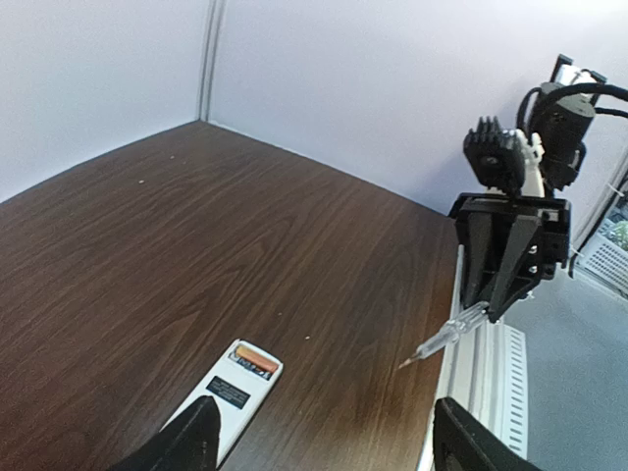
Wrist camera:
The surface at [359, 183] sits 68.9 centimetres from the camera.
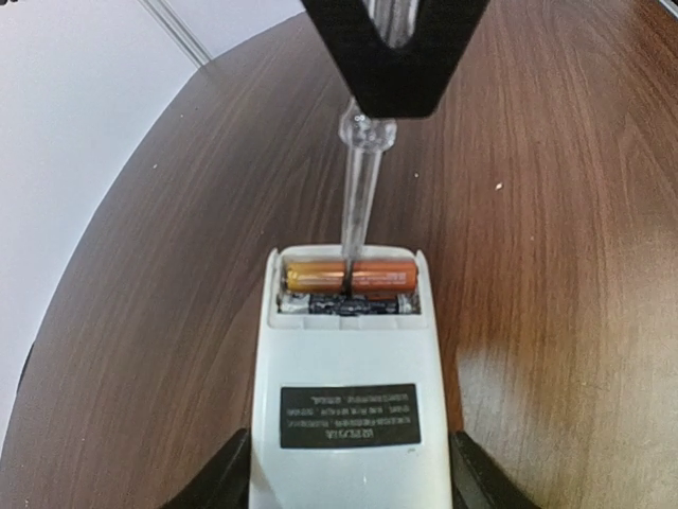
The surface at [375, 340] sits 10.1 centimetres from the camera.
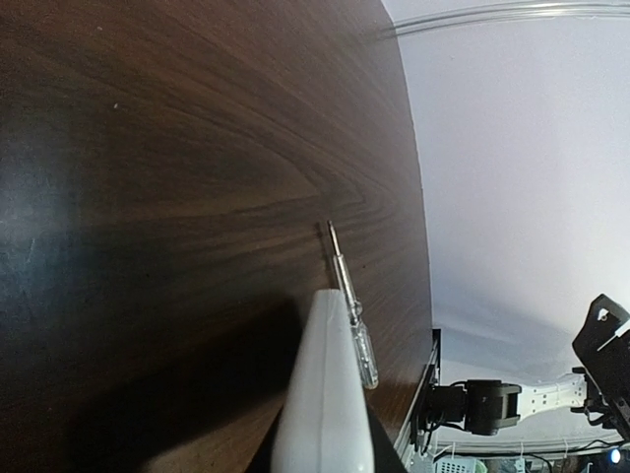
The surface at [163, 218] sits 9.5 centimetres from the camera.
